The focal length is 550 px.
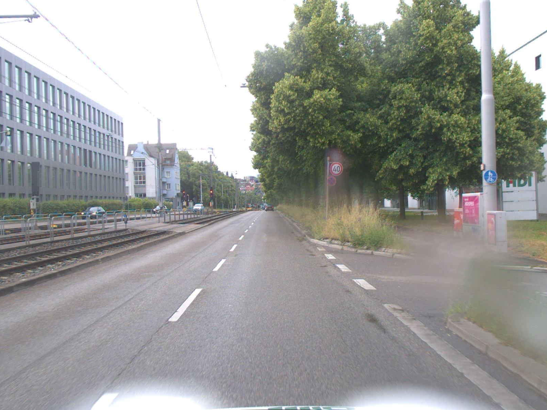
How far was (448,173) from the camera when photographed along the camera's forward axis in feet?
90.5

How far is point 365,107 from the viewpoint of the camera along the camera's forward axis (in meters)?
31.3

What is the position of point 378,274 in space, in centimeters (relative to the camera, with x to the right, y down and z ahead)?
(244, 153, 1271)

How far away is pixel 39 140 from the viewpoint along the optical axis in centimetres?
7053

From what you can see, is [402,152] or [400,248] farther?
[402,152]

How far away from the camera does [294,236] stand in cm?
2679

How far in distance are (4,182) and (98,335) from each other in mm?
60481

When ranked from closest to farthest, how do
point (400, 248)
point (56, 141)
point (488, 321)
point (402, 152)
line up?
1. point (488, 321)
2. point (400, 248)
3. point (402, 152)
4. point (56, 141)

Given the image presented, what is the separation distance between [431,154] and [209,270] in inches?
743

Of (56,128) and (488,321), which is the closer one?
(488,321)

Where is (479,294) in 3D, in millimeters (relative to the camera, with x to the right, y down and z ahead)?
(2773, 1153, 7405)

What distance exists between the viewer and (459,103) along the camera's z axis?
2852 centimetres

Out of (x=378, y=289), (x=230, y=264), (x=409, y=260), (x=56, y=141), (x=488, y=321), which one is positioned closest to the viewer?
(x=488, y=321)

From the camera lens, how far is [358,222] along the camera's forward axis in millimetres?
20587

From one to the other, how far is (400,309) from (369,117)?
2195 cm

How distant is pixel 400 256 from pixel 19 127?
58.6 m

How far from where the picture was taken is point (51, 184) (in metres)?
73.1

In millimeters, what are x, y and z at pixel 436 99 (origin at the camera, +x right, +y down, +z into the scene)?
(8624, -5341, 29054)

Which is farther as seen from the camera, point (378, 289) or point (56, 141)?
point (56, 141)

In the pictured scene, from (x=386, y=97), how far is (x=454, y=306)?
25386 millimetres

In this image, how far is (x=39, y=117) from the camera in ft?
231

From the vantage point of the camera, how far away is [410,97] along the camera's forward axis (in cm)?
2858

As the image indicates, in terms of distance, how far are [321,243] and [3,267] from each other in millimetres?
11430
